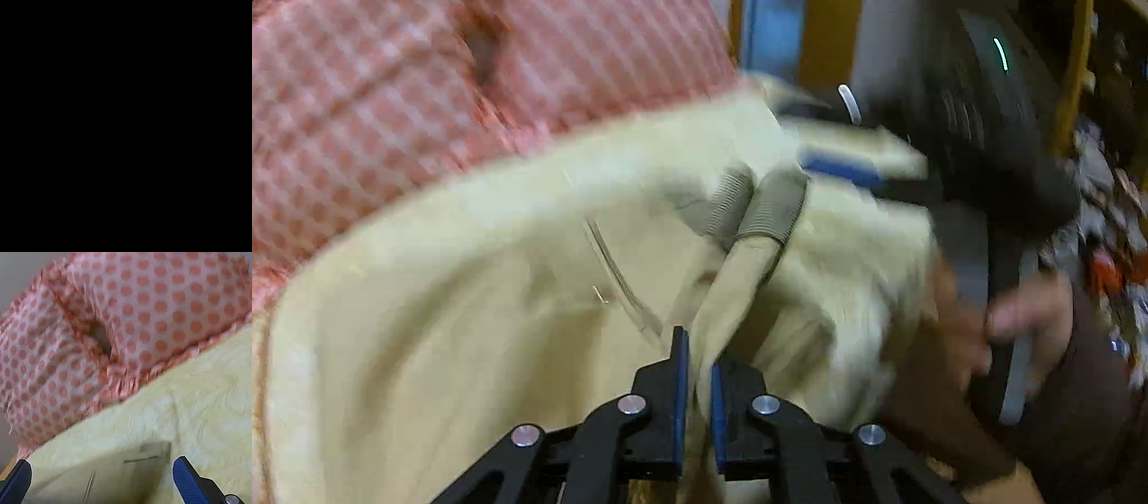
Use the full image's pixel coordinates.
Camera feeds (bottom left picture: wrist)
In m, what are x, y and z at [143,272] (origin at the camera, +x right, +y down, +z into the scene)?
(0.043, -0.230, 0.388)

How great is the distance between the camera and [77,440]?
17.07 inches

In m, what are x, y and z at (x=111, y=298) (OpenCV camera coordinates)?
(-0.029, -0.184, 0.430)

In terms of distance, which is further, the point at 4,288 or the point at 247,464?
the point at 4,288

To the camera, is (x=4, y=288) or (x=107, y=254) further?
(x=4, y=288)

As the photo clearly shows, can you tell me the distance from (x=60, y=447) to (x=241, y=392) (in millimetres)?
421

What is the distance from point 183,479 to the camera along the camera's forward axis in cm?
9.7

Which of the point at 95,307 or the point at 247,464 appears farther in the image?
the point at 95,307

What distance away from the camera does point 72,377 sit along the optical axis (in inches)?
20.35

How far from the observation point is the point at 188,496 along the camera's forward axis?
0.086 m

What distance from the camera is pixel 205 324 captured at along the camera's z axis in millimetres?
383

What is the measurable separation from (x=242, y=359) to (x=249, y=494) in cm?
21.7

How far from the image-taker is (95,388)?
508 mm

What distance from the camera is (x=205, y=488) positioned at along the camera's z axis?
78 millimetres

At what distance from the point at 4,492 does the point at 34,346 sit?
532 millimetres

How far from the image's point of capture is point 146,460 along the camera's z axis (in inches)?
8.59

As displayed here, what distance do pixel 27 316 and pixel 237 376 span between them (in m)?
0.555
